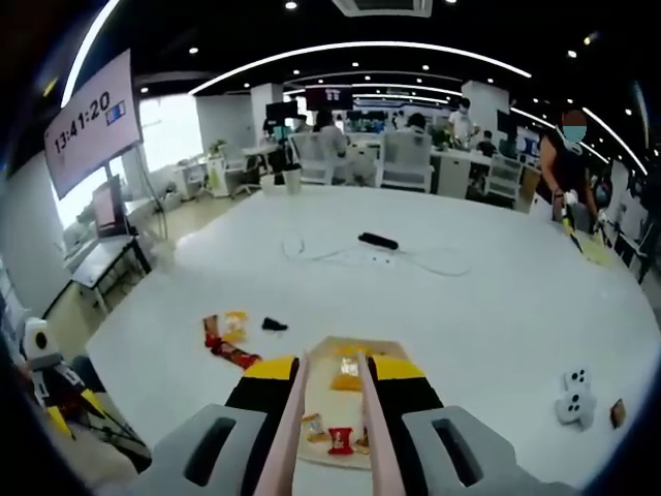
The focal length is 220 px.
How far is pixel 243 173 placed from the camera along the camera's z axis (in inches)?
139.40

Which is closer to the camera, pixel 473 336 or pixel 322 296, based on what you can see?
pixel 473 336

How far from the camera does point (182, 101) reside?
3185mm

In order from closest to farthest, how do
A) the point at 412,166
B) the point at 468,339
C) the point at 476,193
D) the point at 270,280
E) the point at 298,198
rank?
the point at 468,339
the point at 270,280
the point at 298,198
the point at 412,166
the point at 476,193

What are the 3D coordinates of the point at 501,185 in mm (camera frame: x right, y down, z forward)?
(2122, -900, 2074)

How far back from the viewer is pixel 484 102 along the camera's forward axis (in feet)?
9.928

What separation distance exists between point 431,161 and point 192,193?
172.05 inches

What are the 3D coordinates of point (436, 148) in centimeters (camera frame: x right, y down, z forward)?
(138.6, -146.6, 247.9)

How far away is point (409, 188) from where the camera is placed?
184.9 centimetres

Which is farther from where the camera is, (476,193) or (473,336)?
(476,193)

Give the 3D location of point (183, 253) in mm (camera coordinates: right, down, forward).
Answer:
(-522, -9, 628)

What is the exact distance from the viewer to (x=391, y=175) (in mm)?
1864

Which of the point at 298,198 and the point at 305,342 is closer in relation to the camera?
the point at 305,342

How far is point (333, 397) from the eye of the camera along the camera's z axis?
27.2cm

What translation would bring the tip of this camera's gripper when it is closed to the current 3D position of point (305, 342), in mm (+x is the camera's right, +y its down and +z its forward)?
(-62, 95, 232)

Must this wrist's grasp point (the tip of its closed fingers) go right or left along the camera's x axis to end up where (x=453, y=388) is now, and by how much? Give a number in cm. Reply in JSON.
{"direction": "right", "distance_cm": 17.7}

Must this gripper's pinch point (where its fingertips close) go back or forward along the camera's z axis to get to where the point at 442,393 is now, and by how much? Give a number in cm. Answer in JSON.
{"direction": "forward", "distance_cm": 13.0}

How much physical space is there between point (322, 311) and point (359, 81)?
682.8 centimetres

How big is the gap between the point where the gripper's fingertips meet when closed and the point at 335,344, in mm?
215

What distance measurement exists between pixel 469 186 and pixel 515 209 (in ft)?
2.487

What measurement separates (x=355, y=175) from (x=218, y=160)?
8.290ft

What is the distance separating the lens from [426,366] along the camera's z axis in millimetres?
302

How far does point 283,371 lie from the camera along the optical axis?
82 millimetres

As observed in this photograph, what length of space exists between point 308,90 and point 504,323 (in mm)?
2932

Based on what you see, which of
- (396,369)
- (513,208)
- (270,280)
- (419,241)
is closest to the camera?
(396,369)

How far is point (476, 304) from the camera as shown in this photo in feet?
1.301

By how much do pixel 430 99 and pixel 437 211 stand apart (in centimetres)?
617.4
